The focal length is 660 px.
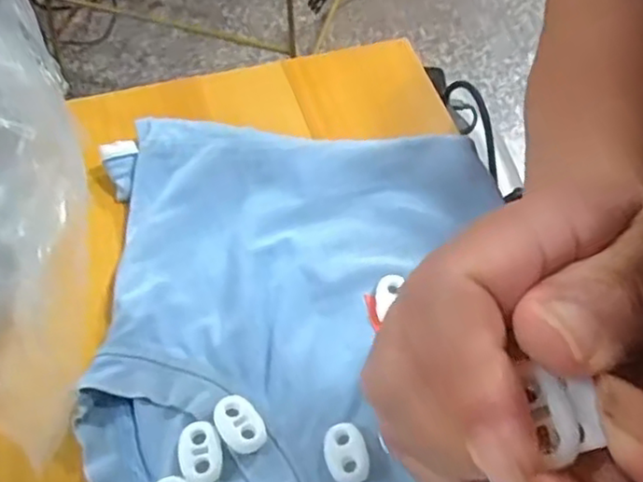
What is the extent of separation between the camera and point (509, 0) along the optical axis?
1250mm

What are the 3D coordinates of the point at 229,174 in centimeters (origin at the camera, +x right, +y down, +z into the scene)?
(-4.2, -3.0, 29.8)

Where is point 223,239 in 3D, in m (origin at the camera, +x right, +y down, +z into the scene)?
(-0.043, -0.001, 0.286)

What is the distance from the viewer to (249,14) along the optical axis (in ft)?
3.889

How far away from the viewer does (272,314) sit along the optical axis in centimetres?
26.4

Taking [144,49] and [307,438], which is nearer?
[307,438]

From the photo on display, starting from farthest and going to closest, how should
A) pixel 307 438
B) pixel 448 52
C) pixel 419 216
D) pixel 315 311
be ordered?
pixel 448 52 > pixel 419 216 > pixel 315 311 > pixel 307 438

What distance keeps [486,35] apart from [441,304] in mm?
1162

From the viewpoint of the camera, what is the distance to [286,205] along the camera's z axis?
29.5 cm

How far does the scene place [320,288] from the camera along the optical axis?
0.274 metres

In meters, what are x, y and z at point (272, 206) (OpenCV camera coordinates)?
(-0.022, -0.015, 0.294)

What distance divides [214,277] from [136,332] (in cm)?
4.1

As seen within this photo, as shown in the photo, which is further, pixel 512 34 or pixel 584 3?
pixel 512 34

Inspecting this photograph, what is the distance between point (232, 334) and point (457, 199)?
0.119 m

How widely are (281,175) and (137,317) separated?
9.1 cm

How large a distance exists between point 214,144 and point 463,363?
0.199 metres

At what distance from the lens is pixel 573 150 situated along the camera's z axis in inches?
10.17

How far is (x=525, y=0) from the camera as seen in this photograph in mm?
1247

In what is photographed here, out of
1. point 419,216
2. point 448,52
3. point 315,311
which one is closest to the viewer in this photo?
point 315,311

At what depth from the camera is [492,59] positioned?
1.150 m

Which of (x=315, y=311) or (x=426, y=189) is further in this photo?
(x=426, y=189)

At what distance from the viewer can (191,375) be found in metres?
0.253
